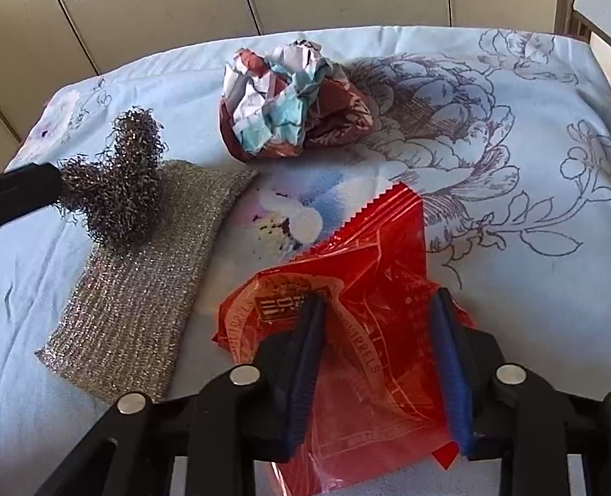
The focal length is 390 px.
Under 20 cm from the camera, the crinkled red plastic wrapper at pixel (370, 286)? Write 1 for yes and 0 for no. 1
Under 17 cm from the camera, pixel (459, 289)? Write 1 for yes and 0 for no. 1
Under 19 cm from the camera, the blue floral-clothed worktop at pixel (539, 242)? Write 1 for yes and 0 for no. 1
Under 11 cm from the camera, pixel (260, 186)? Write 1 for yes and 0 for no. 0
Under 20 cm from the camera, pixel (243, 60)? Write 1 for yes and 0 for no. 1
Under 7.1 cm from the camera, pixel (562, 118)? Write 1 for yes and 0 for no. 0
